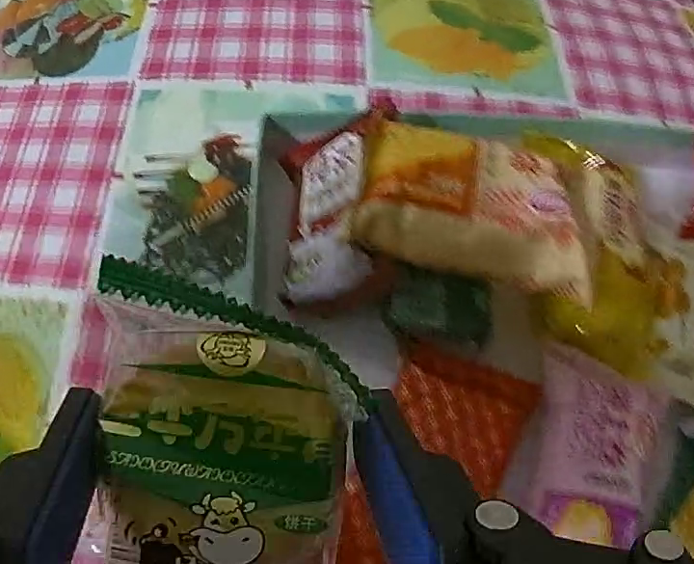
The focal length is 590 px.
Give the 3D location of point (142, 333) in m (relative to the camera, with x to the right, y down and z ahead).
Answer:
(-0.040, 0.010, 0.112)

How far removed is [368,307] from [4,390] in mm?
157

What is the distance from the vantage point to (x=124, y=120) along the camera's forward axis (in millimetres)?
279

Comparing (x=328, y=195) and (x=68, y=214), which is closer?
(x=328, y=195)

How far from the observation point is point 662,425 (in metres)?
0.199

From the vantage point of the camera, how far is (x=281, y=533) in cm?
10.3

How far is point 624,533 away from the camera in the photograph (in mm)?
177

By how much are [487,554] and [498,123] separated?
8.82 inches

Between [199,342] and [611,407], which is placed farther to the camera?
[611,407]

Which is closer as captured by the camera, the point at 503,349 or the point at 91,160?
the point at 503,349

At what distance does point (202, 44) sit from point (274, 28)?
4.1cm

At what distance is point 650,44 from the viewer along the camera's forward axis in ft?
1.101

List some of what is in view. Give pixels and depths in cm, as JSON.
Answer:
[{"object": "cartoon cow", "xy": [228, 539], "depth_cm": 10.1}, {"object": "shallow box", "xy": [269, 220], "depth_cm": 23.9}]

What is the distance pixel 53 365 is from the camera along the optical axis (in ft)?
0.733

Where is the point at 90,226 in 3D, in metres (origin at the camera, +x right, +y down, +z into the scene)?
(-0.117, -0.025, 0.253)

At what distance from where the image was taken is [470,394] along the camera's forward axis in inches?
8.70

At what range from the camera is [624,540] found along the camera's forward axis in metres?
0.176

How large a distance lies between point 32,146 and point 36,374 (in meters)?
0.125
